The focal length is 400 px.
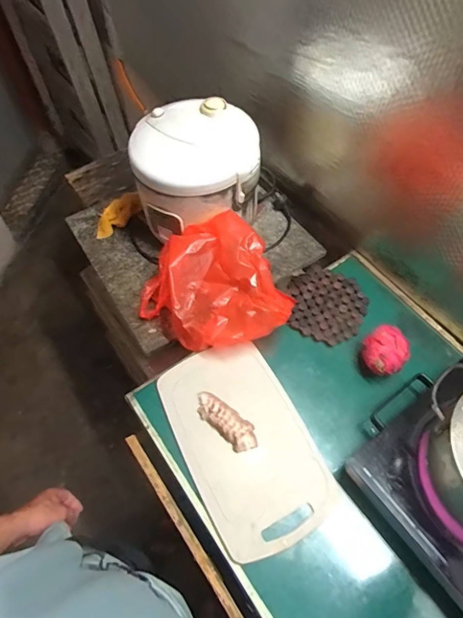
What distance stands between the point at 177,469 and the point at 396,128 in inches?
27.60

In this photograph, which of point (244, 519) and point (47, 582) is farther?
point (244, 519)

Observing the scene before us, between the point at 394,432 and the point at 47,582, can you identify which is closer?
the point at 47,582

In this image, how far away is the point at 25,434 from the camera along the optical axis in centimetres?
156.9

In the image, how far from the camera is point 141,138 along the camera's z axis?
0.78 m

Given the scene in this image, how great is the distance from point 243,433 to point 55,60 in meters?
2.07

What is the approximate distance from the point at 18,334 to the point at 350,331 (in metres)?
1.50

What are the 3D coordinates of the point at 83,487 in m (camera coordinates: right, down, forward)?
(-0.538, 0.649, 1.444)

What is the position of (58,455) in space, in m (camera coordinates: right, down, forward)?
(-0.665, 0.559, 1.523)

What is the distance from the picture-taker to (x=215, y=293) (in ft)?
2.46

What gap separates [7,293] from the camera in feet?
5.91

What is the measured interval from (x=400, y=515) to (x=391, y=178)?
60.2 centimetres

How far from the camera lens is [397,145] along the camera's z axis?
0.72 m

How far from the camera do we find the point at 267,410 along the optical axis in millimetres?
706

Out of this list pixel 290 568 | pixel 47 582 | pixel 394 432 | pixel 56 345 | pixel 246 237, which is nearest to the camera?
pixel 47 582

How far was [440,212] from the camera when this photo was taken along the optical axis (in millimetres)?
715

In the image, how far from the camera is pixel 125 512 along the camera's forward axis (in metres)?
1.38

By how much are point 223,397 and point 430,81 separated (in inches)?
23.87

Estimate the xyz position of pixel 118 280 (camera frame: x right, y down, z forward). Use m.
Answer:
(-0.256, -0.064, 0.898)

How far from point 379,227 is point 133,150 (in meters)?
0.55

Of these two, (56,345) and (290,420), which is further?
(56,345)

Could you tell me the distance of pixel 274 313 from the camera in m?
0.71

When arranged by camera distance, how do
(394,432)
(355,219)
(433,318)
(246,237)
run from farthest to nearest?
(355,219) > (433,318) > (246,237) > (394,432)
